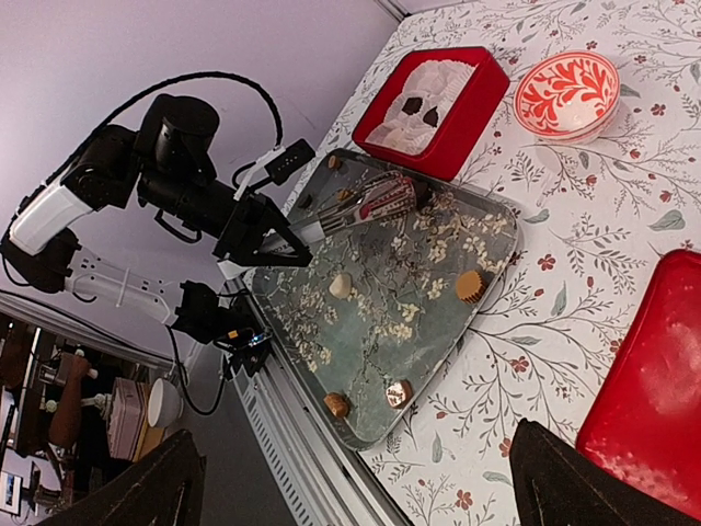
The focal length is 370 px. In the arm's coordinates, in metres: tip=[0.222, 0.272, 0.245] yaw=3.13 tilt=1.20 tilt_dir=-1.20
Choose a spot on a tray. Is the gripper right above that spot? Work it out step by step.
Tray: at (400, 323)
Going straight down, the gripper lands at: (571, 448)
Offset right in the image ≈ -0.153 m
Offset up in the image ≈ 0.164 m
Image right, in the arm's axes = (cos(yaw), sin(yaw)) = (cos(3.13), sin(3.13)) = (-1.000, 0.012)
Image up, in the arm's axes = (-sin(yaw), cos(yaw)) = (-0.012, -1.000)
Move = offset right · image right + offset up · image up = -0.153 · (-1.000, 0.012) + 0.164 · (-0.012, -1.000) = (0.151, -0.166) m
Goal = tip + move = (0.222, 0.272) + (0.151, -0.166) = (0.373, 0.106) m
Distance to move = √(0.151² + (-0.166)²) = 0.224 m
Lined up (within 0.02 m)? 0.224 ≥ 0.02, so no
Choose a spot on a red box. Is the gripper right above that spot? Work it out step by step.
Red box: at (456, 137)
Going straight down, the gripper lands at: (571, 448)
Offset right in the image ≈ -0.018 m
Offset up in the image ≈ 0.345 m
Image right, in the arm's axes = (cos(yaw), sin(yaw)) = (cos(3.13), sin(3.13)) = (-1.000, 0.012)
Image up, in the arm's axes = (-sin(yaw), cos(yaw)) = (-0.012, -1.000)
Move = offset right · image right + offset up · image up = -0.018 · (-1.000, 0.012) + 0.345 · (-0.012, -1.000) = (0.014, -0.345) m
Goal = tip + move = (0.222, 0.272) + (0.014, -0.345) = (0.236, -0.073) m
Distance to move = √(0.014² + (-0.345)²) = 0.345 m
Lined up (within 0.02 m)? 0.345 ≥ 0.02, so no
